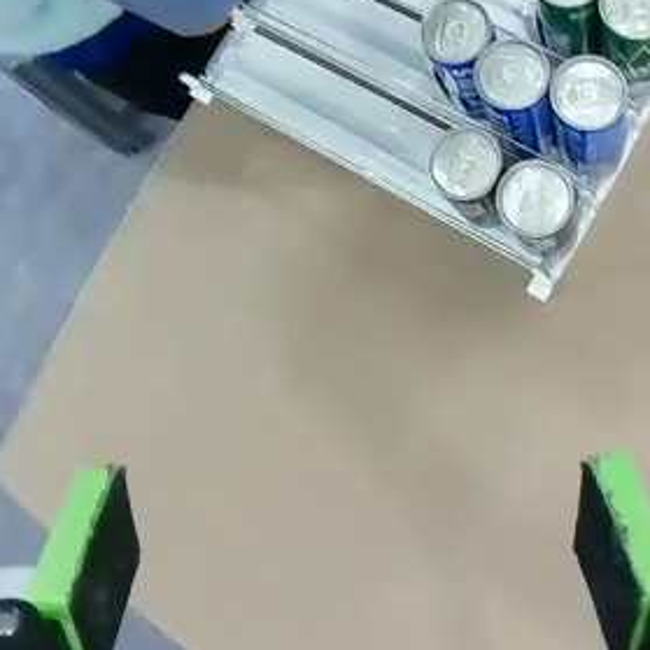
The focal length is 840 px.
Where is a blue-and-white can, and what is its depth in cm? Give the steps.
Pixel: (590, 92)
Endpoints: (555, 116), (625, 116)
Apparent size = 625 - 555 = 70 px
Actual size: about 4.7 cm
Depth = focal length * actual size / apparent size = 840 * 4.7 / 70 = 56.4 cm
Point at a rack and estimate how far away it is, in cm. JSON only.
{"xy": [320, 59], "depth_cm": 75.2}
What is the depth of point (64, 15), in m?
0.717
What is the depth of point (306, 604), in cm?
66.7
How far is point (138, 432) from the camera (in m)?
0.739
